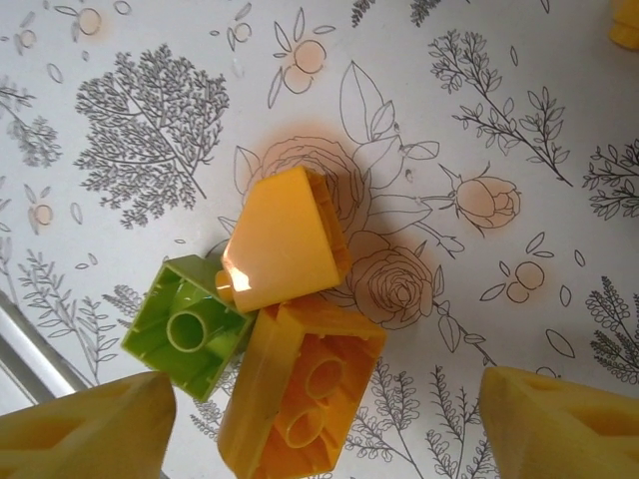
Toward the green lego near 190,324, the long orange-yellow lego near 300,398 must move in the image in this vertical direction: up.
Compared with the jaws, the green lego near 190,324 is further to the left in the image.
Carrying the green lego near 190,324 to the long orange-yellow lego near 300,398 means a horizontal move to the right in the frame.
